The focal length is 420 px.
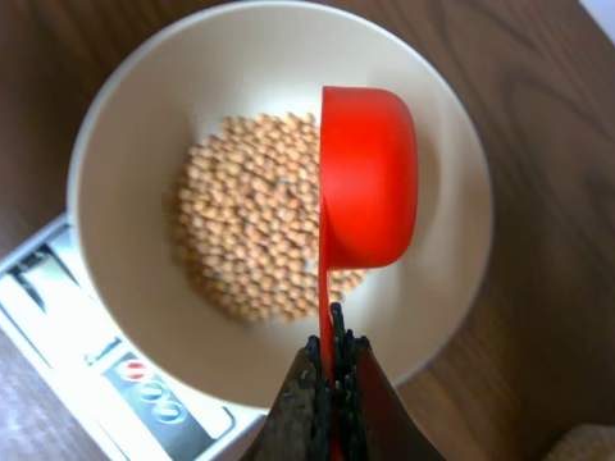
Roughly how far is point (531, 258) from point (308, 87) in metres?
0.200

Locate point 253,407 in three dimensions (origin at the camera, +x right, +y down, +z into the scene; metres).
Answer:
(-0.020, 0.065, 0.152)

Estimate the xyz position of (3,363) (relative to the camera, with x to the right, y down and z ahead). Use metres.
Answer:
(-0.165, 0.072, 0.230)

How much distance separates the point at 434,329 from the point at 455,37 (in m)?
0.236

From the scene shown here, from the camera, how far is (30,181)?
0.244 meters

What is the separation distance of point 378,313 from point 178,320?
94mm

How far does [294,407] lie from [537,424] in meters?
0.277

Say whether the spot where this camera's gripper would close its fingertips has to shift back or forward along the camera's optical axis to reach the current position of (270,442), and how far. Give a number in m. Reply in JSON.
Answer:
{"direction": "back", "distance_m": 0.032}

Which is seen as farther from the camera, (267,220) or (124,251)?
(267,220)

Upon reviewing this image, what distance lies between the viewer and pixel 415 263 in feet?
0.685

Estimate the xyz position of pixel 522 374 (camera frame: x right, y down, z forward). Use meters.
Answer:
(0.147, 0.098, 0.278)

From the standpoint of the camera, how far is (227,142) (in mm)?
220

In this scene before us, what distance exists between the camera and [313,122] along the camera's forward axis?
228 mm

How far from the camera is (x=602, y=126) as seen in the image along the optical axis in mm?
317

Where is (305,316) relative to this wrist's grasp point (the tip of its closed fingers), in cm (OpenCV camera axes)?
(-0.4, 1.1, 12.4)

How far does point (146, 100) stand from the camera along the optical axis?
17.4cm

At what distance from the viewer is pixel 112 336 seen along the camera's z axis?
0.733ft

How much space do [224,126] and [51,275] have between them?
0.121 meters

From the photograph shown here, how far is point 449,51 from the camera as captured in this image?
30.3 cm

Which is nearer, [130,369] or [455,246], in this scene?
[455,246]

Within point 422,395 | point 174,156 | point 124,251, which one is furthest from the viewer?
point 422,395

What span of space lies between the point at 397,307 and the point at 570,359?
175 mm

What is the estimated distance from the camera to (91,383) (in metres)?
0.222

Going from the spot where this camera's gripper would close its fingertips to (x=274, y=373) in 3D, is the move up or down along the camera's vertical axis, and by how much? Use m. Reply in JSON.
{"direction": "down", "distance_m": 0.028}

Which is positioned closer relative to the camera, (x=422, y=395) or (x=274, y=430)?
(x=274, y=430)

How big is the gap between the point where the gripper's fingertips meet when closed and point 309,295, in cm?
12.4

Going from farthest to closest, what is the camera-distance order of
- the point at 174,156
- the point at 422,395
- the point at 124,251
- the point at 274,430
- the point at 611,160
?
the point at 611,160 → the point at 422,395 → the point at 174,156 → the point at 124,251 → the point at 274,430
